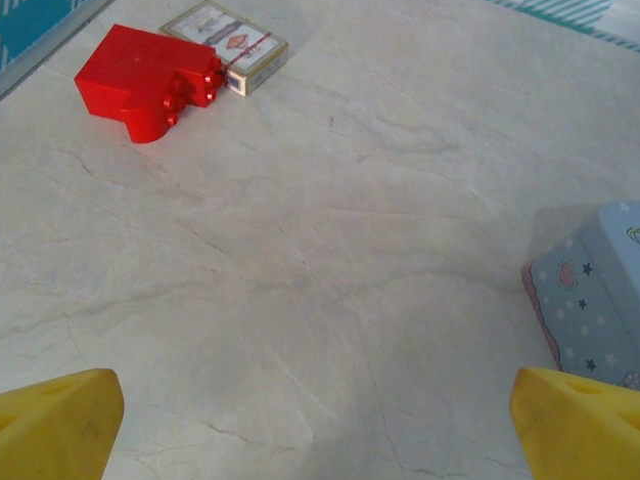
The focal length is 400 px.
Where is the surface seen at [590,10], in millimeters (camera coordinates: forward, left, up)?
(451, -304, 257)

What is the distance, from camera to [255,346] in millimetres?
226

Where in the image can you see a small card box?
(232,44)

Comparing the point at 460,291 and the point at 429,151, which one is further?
the point at 429,151

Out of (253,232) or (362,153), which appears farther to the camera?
(362,153)

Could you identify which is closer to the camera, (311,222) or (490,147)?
(311,222)

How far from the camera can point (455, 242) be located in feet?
0.923

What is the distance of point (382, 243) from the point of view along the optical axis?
0.891 ft

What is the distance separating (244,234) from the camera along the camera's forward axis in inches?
10.18

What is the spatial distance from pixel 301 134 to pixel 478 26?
0.835 ft

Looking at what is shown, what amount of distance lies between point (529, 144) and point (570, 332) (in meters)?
0.173

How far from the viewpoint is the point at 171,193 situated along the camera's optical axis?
265mm

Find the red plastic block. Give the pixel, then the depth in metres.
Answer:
(145,80), 0.267 metres

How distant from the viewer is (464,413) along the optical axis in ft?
0.742

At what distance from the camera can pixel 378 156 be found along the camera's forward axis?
12.14 inches

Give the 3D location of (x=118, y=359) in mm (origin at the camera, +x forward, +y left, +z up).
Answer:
(211, 108, -64)

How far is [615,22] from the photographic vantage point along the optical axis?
453mm

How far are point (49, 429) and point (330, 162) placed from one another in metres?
0.253

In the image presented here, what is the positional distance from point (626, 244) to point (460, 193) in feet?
0.380
